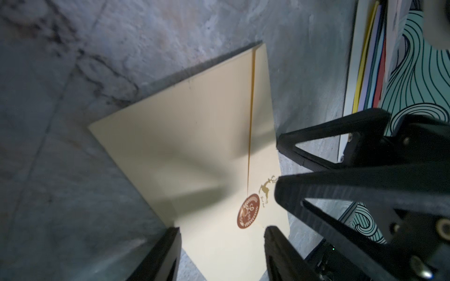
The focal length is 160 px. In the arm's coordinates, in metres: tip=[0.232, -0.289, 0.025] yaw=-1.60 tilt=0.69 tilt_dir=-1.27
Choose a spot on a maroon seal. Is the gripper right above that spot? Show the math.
Maroon seal: at (249, 209)
Going straight down, the gripper lands at: (204, 213)
Error right in the picture ≈ 0.047 m
Error up in the picture ≈ -0.019 m, after correcting for the viewing angle (in raw pixels, the point is above the landing spot)
Picture right, in the arm's axes = (cos(yaw), sin(yaw)) = (cos(-1.60), sin(-1.60)) = (-0.029, -1.000)
Picture up, in the arm's axes = (-sin(yaw), cos(yaw)) = (1.000, -0.029)
Move = error right × picture right + error up × picture up = 0.047 × (-0.029, -1.000) + (-0.019) × (1.000, -0.029) = (-0.020, -0.046) m
Target = tip + move = (0.232, -0.289) + (-0.020, -0.046) = (0.212, -0.335) m
Distance to move = √((-0.020)² + (-0.046)²) = 0.050 m
Lined up (within 0.02 m)? 0.050 ≥ 0.02, so no
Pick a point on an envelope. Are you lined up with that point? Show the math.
Envelope: at (189, 143)
Going straight down, the gripper lands at: (204, 213)
Error right in the picture ≈ -0.008 m
Error up in the picture ≈ 0.049 m
Picture right, in the arm's axes = (cos(yaw), sin(yaw)) = (cos(-1.60), sin(-1.60)) = (-0.029, -1.000)
Picture up, in the arm's axes = (-sin(yaw), cos(yaw)) = (1.000, -0.029)
Move = error right × picture right + error up × picture up = -0.008 × (-0.029, -1.000) + 0.049 × (1.000, -0.029) = (0.049, 0.007) m
Target = tip + move = (0.232, -0.289) + (0.049, 0.007) = (0.281, -0.282) m
Distance to move = √(0.049² + 0.007²) = 0.049 m
Lined up (within 0.02 m)? 0.049 ≥ 0.02, so no
